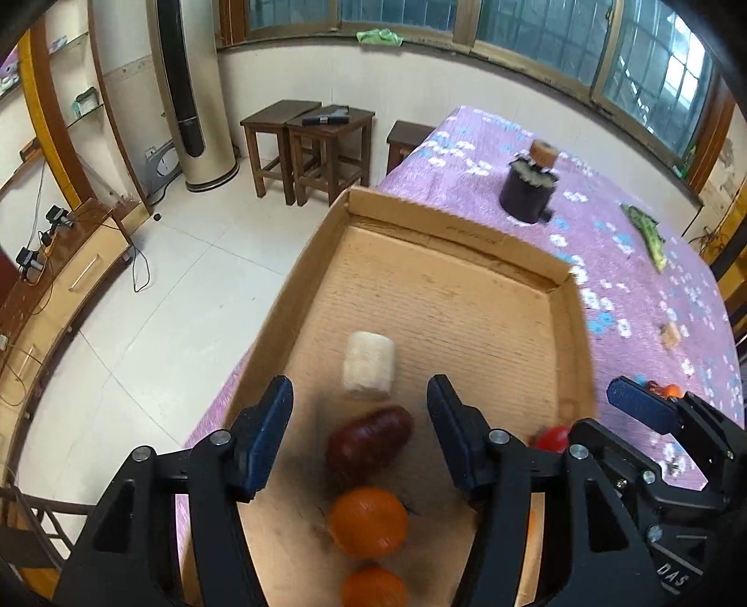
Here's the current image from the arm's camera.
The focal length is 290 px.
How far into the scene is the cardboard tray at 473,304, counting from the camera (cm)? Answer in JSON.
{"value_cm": 20.2}
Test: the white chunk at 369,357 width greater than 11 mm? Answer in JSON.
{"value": true}
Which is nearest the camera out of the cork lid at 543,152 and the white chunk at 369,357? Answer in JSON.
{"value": "white chunk"}
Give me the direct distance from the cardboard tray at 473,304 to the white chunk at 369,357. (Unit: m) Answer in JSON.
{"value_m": 0.103}
